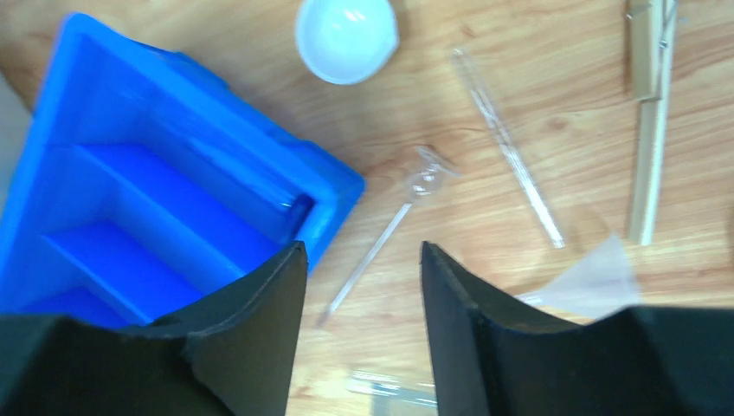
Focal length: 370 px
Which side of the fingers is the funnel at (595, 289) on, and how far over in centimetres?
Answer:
Right 16.2 centimeters
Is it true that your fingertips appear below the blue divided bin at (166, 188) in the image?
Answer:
Yes
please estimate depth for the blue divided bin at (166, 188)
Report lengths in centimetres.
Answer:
27.8 centimeters
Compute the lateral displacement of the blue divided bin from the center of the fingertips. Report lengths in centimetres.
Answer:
Left 14.2 centimeters
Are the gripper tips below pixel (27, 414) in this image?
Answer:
No
